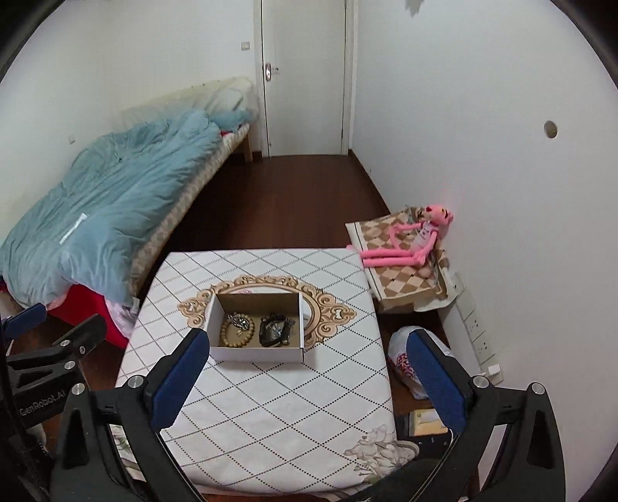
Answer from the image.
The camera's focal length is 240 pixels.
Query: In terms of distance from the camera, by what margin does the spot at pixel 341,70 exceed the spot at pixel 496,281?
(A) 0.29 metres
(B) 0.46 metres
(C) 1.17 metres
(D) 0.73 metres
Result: (C)
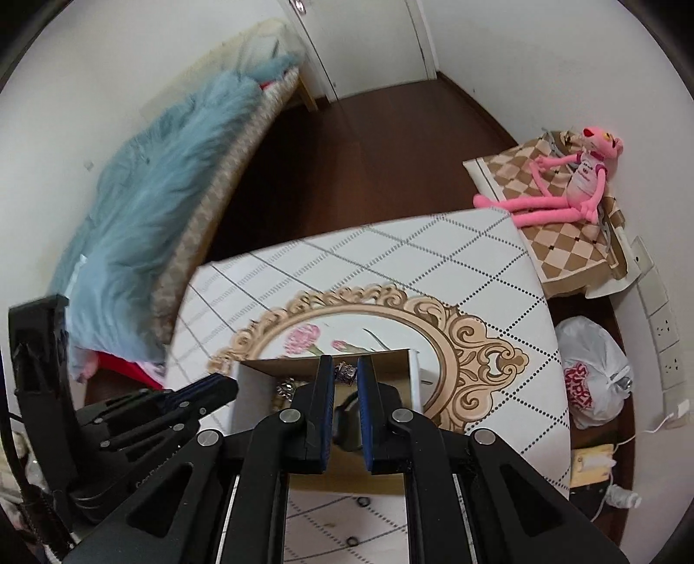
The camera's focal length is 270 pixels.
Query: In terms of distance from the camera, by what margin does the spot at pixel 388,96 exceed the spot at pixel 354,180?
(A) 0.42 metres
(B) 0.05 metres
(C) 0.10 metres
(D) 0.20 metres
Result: (A)
